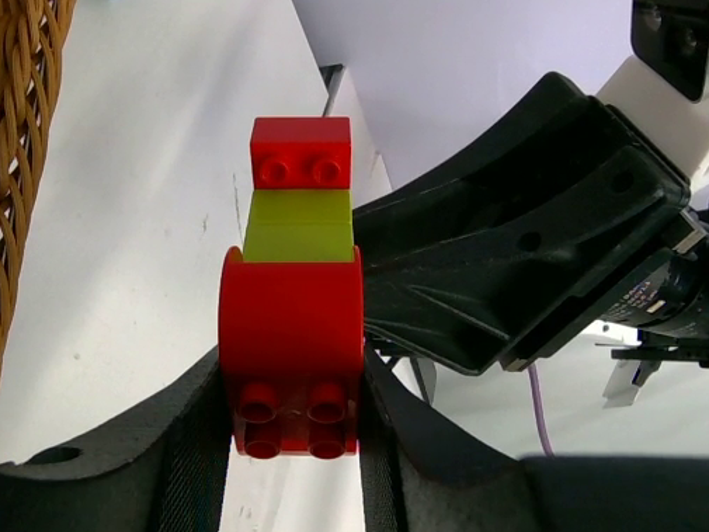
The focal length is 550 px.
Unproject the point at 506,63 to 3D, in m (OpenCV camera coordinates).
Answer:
(0.160, -0.214, 0.601)

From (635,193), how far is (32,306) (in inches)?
9.80

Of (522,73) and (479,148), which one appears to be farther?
(522,73)

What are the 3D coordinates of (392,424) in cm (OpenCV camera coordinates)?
(0.6, 2.6, 9.0)

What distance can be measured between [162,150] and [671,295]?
0.28 metres

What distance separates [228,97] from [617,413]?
1400 mm

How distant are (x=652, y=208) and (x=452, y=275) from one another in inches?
2.50

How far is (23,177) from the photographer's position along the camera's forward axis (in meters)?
0.18

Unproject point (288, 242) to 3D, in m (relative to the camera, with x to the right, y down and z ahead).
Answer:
(-0.017, -0.006, 0.140)

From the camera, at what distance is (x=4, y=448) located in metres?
0.23

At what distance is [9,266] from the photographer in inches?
6.68

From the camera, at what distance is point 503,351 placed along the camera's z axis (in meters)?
0.21

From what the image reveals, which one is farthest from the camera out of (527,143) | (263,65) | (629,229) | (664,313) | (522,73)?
(522,73)

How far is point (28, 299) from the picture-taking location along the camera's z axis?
0.24 m

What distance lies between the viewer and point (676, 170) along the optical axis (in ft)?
0.60

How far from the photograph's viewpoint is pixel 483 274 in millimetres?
195

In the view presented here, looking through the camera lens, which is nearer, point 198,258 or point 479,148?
point 479,148

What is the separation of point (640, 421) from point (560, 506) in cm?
166.3

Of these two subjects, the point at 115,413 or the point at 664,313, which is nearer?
the point at 664,313

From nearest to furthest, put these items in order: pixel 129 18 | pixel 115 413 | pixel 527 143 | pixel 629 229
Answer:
pixel 629 229 < pixel 527 143 < pixel 115 413 < pixel 129 18

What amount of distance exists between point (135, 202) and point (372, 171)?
17.21 inches

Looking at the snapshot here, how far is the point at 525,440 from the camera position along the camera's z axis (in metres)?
1.70

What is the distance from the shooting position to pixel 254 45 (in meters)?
0.46
